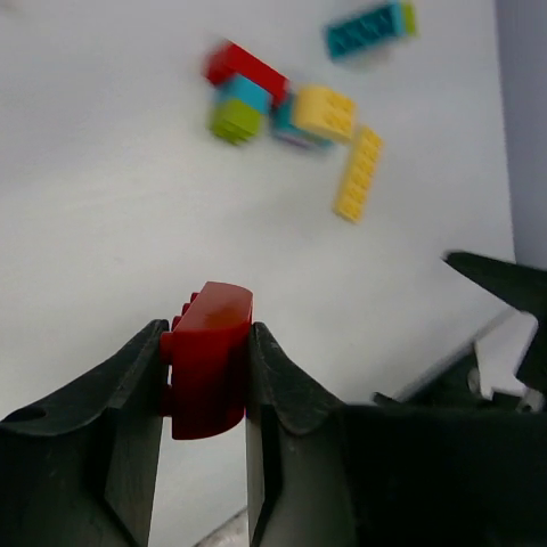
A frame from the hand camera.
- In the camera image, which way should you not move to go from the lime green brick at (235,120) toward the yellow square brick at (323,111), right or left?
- Left.
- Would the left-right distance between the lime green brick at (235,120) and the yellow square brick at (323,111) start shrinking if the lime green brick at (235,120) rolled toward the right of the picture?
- Yes.
